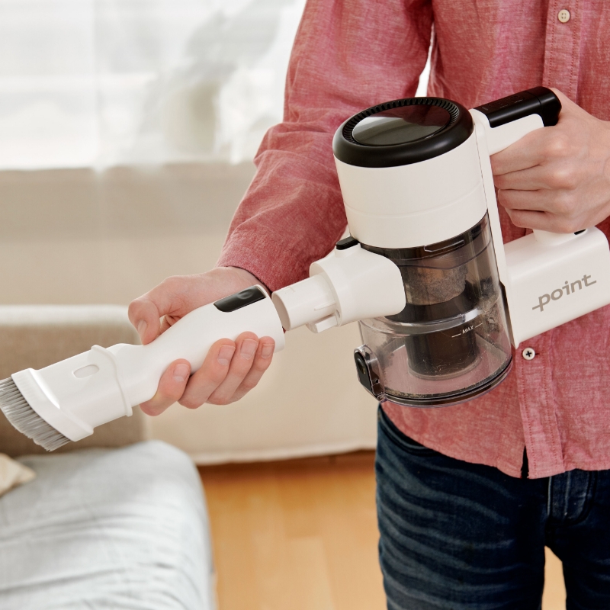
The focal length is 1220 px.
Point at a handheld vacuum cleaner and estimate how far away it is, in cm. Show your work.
Pixel: (372, 279)
Edges: (11, 421), (596, 229)
Apparent span = √((596 − 11)² + (421 − 229)²) = 616 px
Real span ≈ 52.9 cm
Depth = focal length × real span / apparent span = 1220 × 52.9 / 616 = 104.8 cm
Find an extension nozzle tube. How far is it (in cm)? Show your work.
Pixel: (139, 365)
Edges: (35, 411), (273, 306)
Apparent span = √((273 − 35)² + (411 − 306)²) = 260 px
Real span ≈ 21.5 cm
Depth = focal length × real span / apparent span = 1220 × 21.5 / 260 = 100.9 cm
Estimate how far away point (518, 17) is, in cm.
117.7
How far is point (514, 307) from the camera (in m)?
1.129
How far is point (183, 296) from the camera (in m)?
1.136
